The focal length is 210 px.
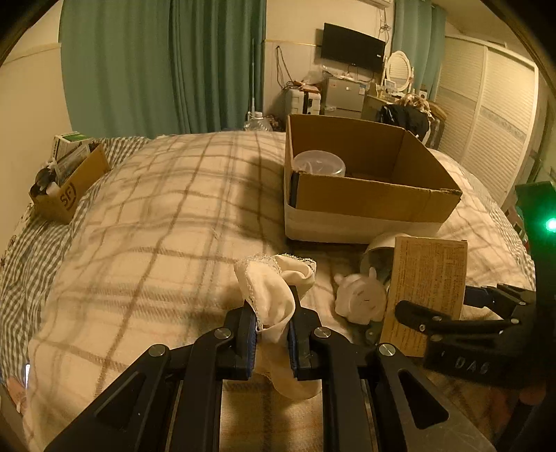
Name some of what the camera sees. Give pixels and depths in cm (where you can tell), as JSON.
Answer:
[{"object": "clear plastic tub", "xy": [317, 163]}, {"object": "plaid blanket", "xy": [156, 226], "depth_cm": 19.4}, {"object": "open cardboard box", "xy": [368, 205], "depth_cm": 19.6}, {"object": "cream lace-edged cloth", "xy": [275, 288]}, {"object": "small white plush toy", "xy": [361, 299], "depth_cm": 17.7}, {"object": "small cardboard box", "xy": [65, 184]}]

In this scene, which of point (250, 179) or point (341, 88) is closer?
point (250, 179)

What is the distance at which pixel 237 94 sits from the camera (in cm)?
185.0

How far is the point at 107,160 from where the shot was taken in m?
0.423

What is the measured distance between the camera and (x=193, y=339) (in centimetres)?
11.0

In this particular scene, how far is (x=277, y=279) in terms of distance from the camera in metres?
0.098

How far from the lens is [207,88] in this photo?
5.722 ft

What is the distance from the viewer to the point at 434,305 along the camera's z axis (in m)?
0.132

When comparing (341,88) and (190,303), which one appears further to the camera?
(341,88)

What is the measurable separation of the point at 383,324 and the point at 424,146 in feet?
0.903

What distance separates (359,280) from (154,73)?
1.958 meters

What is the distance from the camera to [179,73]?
152.3cm

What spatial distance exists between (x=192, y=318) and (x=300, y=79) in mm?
2363

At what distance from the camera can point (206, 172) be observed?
27.8cm

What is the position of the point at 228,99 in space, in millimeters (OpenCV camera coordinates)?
(-428, -1434, 1855)

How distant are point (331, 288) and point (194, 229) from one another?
0.149 meters

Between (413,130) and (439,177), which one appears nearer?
(439,177)

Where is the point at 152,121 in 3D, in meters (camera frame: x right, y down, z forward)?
(-0.926, -0.916, 1.313)
